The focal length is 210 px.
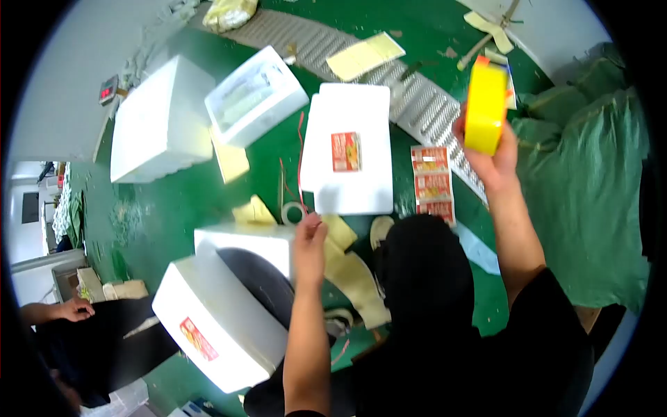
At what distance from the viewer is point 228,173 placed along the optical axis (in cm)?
83.9

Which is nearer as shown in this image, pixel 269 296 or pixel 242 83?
pixel 269 296

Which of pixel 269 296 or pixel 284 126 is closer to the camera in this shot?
pixel 269 296

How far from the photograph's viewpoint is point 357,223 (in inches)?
30.48

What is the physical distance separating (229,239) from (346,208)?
380 millimetres

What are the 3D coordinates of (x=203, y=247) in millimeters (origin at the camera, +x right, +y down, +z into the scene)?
(-388, 118, 560)

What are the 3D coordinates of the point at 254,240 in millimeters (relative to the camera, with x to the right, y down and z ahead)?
(-216, 90, 569)

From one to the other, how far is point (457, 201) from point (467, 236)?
0.145 m

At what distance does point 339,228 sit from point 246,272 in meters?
0.365

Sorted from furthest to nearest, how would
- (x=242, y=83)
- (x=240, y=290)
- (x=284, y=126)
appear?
1. (x=284, y=126)
2. (x=242, y=83)
3. (x=240, y=290)

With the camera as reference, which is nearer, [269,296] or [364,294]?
[269,296]

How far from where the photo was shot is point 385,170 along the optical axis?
651 mm

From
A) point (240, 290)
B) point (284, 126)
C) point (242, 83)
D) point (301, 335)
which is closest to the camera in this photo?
point (301, 335)

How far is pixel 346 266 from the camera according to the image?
0.726m

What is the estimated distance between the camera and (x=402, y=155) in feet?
2.356

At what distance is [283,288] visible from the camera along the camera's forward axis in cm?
51.9

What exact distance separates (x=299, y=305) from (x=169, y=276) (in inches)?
13.15

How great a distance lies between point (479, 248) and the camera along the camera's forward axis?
684mm

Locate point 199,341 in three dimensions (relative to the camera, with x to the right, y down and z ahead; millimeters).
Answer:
(-333, 337, 387)

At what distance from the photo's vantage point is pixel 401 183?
73.1cm

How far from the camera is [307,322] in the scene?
345mm

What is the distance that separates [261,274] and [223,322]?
180 millimetres

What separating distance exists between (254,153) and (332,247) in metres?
0.494
